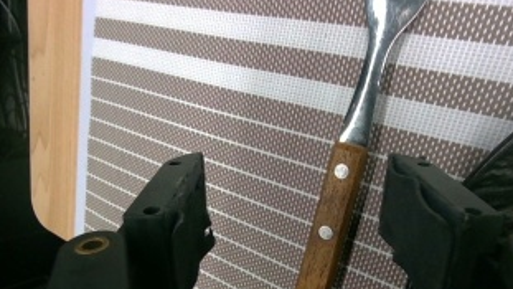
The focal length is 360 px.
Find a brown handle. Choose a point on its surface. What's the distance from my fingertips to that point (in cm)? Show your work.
Where the fingertips would meet: at (302, 201), depth ≈ 11.2 cm
Brown handle: at (348, 156), depth ≈ 14.0 cm
Forward = object depth − fingertip depth = 14.0 − 11.2 = 2.8 cm
Right of the fingertips ≈ 2.1 cm
Down from the fingertips ≈ -1.7 cm
Straight-line distance = √(forward² + right² + down²) = √(2.8² + 2.1² + (-1.7)²) = 3.9 cm
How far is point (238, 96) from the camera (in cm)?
17.3
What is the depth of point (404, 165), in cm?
9.3
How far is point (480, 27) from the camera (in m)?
0.120
